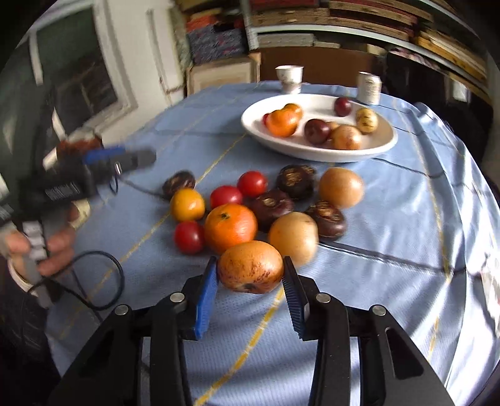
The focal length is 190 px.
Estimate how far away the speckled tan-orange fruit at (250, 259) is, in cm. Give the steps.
True size ≈ 3.2 cm
Opposite edges: (250, 240), (250, 293)
Size in the image = 293 - 240 = 53 px
Depth = focal length × true size / size in the image = 190 × 3.2 / 53 = 11.5 cm
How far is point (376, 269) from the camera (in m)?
0.136
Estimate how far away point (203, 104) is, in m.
0.494
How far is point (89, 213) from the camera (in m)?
0.241
